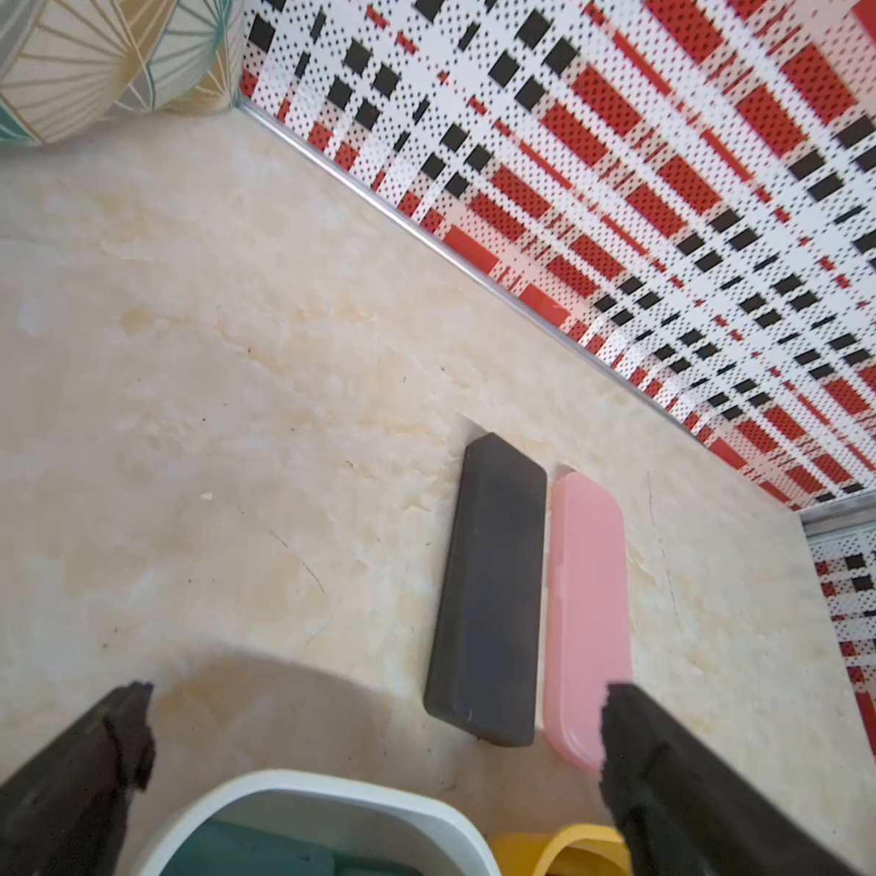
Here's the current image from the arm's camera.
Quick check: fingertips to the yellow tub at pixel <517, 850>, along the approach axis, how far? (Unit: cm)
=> 6.8
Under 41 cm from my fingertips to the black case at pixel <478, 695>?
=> yes
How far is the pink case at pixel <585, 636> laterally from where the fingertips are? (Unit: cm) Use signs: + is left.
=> -16.1
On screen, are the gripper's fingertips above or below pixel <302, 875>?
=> above
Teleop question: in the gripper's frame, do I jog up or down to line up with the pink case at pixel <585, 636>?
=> down
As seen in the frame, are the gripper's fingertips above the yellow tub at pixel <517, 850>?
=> yes
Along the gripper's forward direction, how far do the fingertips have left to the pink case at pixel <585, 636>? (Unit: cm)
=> 20.3
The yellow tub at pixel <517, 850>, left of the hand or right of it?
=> right
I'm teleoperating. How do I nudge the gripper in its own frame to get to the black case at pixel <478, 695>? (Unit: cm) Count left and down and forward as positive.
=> (-6.3, 17.2, 13.1)
